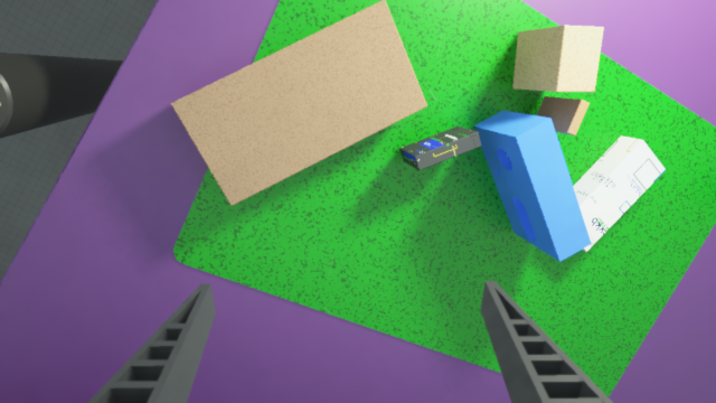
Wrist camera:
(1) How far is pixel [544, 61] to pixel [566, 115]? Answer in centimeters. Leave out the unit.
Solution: 7.1
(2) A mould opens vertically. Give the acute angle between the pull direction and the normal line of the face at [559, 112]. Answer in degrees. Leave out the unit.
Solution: 90
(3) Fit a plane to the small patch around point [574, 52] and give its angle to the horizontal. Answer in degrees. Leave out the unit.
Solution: 0
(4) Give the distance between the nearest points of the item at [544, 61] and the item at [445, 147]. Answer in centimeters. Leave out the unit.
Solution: 8.3
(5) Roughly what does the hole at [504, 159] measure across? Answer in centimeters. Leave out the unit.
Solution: 3.0
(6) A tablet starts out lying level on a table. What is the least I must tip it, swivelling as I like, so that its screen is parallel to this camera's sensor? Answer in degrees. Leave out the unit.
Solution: 20
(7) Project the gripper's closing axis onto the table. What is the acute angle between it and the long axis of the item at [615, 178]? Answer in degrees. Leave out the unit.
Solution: 46
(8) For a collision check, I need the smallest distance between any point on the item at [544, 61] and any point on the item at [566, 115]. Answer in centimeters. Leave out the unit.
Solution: 0.9
